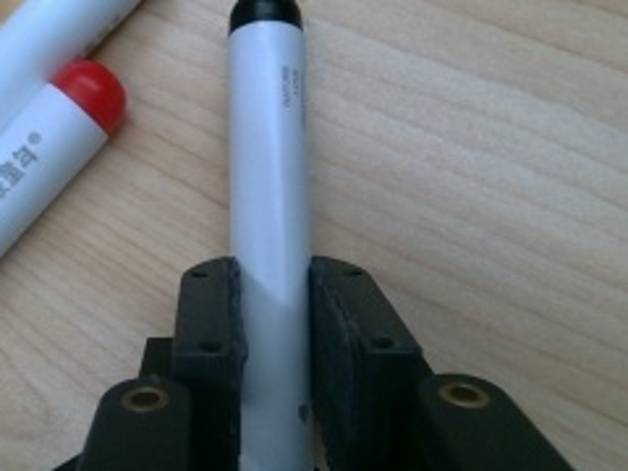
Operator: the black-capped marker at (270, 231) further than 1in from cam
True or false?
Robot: true
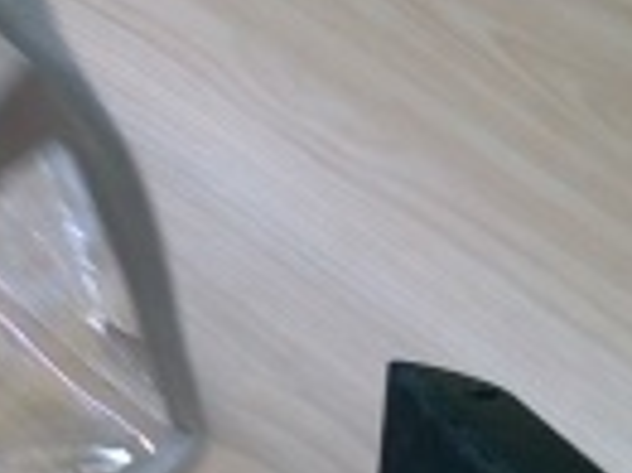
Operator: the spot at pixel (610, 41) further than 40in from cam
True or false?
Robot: false
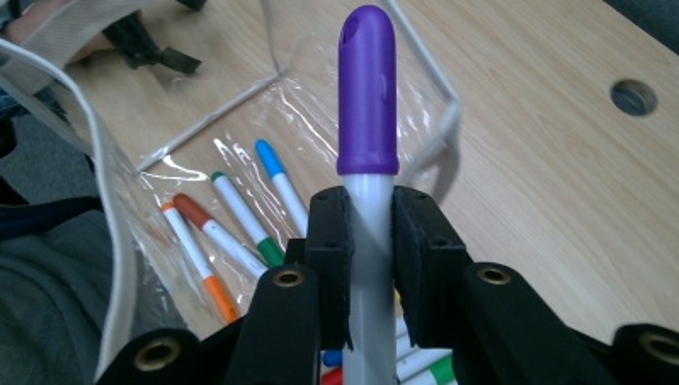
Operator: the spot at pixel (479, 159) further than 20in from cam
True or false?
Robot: false
